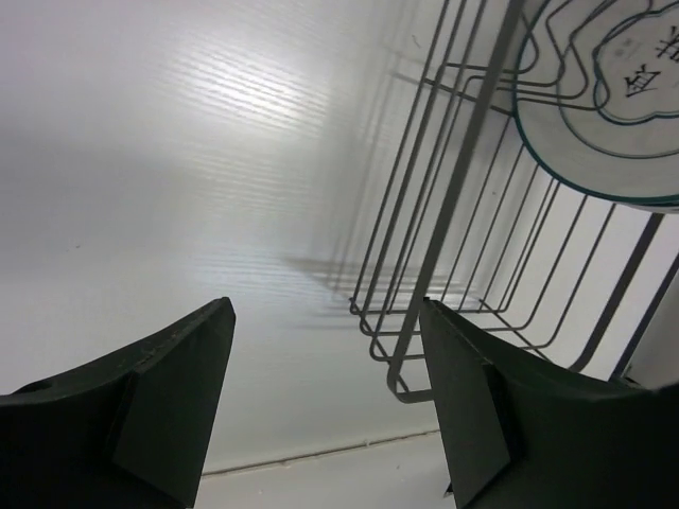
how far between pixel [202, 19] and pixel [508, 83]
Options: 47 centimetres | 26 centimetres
26 centimetres
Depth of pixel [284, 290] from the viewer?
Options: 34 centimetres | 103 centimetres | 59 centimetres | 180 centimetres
34 centimetres
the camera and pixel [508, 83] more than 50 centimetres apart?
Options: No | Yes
No
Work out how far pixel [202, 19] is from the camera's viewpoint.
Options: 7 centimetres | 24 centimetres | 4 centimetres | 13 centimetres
24 centimetres
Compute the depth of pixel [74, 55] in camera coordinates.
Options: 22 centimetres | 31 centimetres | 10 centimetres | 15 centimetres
22 centimetres
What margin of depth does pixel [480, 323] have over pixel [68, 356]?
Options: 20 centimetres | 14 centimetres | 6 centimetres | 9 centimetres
20 centimetres
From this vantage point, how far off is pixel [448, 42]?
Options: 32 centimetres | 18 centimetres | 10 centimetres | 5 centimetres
32 centimetres
